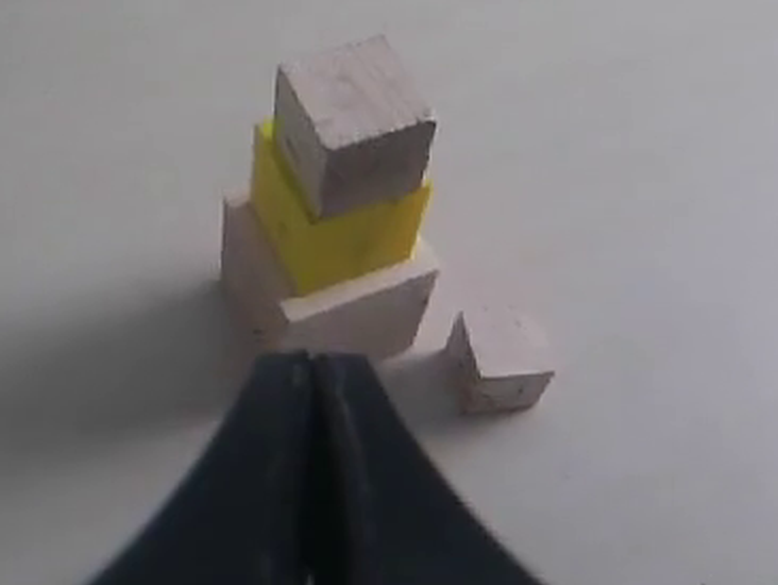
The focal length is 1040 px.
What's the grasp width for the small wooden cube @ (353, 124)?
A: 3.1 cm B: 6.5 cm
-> B
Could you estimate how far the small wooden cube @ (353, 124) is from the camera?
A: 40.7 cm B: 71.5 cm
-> A
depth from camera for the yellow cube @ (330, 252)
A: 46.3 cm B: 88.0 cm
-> A
